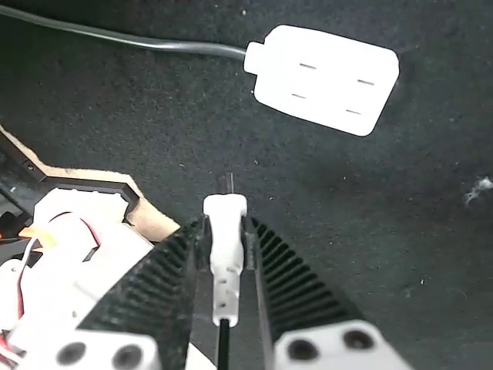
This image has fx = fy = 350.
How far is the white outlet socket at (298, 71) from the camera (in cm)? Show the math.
Actual size ≈ 5.8 cm
Endpoints: (245, 56), (388, 97)
Apparent size = √((388 - 245)² + (97 - 56)²) = 149 px
Depth = focal length · actual size / apparent size = 350 · 5.8 / 149 = 13.6 cm
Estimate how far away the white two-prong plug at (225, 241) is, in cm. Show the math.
Actual size ≈ 4.6 cm
Endpoints: (225, 194), (225, 318)
Apparent size = 318 - 194 = 124 px
Depth = focal length · actual size / apparent size = 350 · 4.6 / 124 = 13.0 cm
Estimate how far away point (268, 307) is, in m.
0.089
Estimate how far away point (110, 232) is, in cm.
21.5
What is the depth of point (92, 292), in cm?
20.1
